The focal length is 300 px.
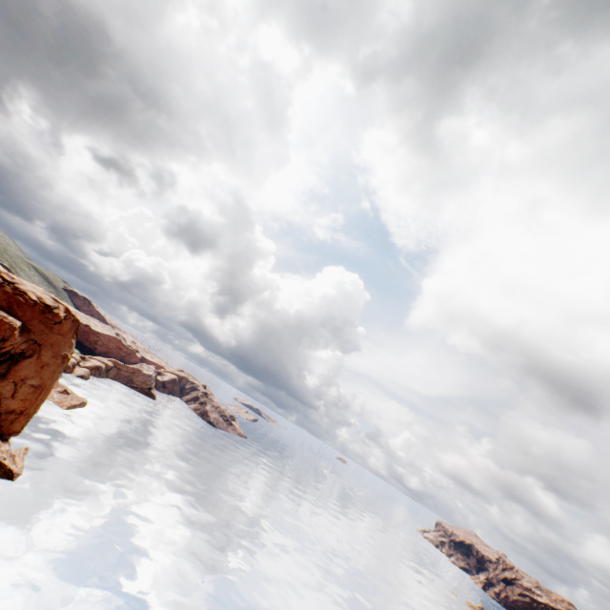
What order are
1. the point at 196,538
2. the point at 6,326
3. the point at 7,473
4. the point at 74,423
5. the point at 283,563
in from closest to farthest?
1. the point at 7,473
2. the point at 6,326
3. the point at 196,538
4. the point at 283,563
5. the point at 74,423

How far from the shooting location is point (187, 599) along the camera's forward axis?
1390 inches

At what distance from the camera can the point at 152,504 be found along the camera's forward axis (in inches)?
1953

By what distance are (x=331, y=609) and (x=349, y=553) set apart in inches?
1334

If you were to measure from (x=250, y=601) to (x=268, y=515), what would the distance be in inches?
1332

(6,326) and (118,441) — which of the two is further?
(118,441)

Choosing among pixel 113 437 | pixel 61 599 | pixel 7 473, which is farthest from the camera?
pixel 113 437

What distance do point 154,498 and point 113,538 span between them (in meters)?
14.2

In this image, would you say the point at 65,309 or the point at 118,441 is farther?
the point at 118,441

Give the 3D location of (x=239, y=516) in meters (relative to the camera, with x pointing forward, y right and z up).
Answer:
(63.81, -13.66, -44.17)

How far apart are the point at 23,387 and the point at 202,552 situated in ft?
117

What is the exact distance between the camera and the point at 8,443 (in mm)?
40500

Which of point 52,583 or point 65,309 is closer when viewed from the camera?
point 52,583

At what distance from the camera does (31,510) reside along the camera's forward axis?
34.8 m

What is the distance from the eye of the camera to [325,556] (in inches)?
2734

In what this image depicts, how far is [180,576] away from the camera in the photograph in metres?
38.2

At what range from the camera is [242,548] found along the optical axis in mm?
52500

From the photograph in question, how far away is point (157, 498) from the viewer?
172ft

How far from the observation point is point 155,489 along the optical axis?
54688 mm

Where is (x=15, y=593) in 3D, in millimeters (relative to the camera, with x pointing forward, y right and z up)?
(25688, -24363, -24283)

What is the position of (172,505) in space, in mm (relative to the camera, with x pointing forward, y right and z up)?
(52781, -22844, -34720)

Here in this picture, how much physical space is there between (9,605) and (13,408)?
28.3 meters

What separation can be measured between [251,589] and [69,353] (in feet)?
154
